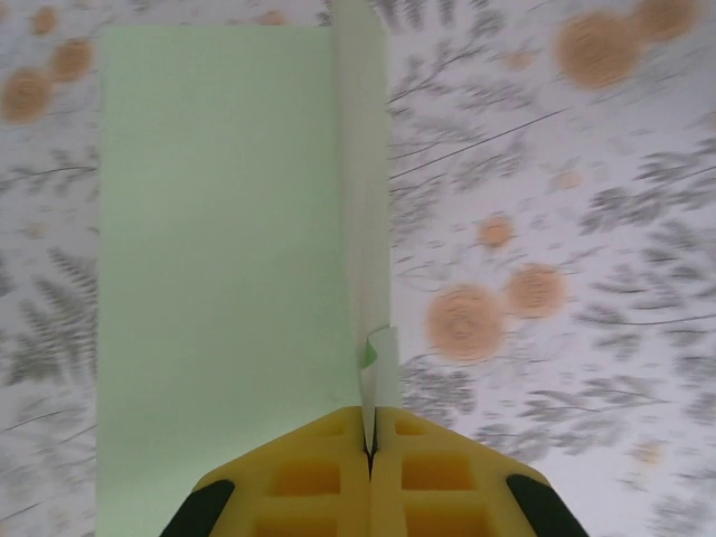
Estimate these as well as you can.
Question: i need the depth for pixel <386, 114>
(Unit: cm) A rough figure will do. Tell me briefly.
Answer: The camera is separated from pixel <386, 114> by 26 cm.

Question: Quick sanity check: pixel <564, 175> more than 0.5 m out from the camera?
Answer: No

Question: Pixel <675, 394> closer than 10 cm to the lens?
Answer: No

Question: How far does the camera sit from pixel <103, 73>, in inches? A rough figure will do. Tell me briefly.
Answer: The range from the camera to pixel <103, 73> is 11 in.

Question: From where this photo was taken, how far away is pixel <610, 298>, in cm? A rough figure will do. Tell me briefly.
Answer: From where the picture was taken, pixel <610, 298> is about 23 cm away.

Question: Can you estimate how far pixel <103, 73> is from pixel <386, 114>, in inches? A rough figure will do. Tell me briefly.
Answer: Pixel <103, 73> lies at a distance from pixel <386, 114> of about 8 in.

